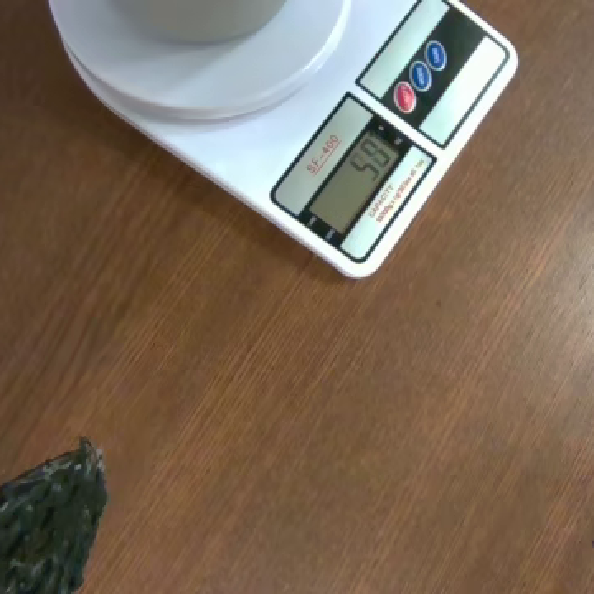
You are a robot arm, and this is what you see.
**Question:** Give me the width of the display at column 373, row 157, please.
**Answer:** 2.0 cm

